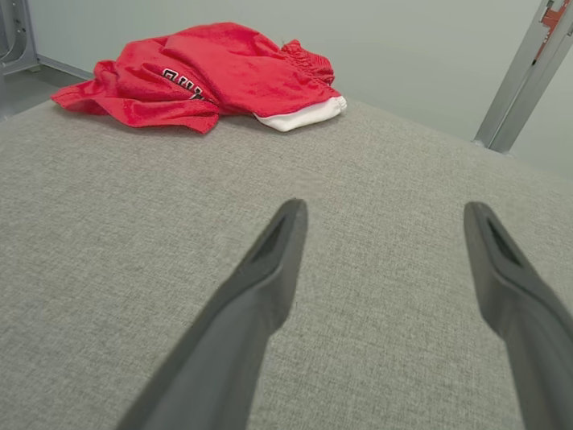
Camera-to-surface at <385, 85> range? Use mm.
698 mm.
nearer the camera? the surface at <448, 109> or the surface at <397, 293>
The surface at <397, 293>.
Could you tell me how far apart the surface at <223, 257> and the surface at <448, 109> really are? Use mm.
594 mm.
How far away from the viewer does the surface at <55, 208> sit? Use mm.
246 mm.
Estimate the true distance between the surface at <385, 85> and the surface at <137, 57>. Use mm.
479 mm.
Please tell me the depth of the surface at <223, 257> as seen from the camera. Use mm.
229 mm.
